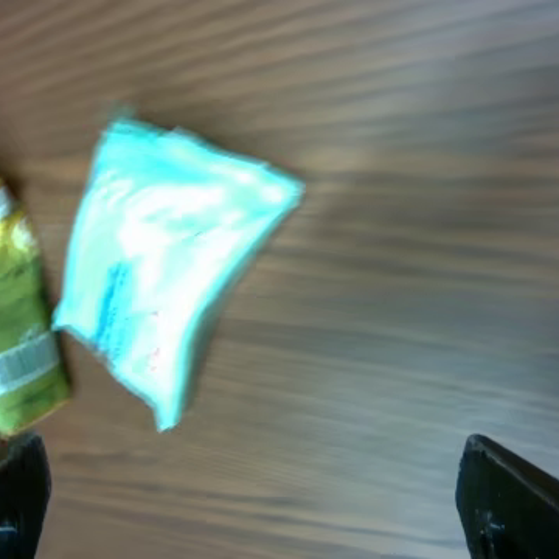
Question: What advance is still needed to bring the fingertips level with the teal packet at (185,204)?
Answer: 0.107 meters

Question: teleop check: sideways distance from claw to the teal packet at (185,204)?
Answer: left by 0.025 meters

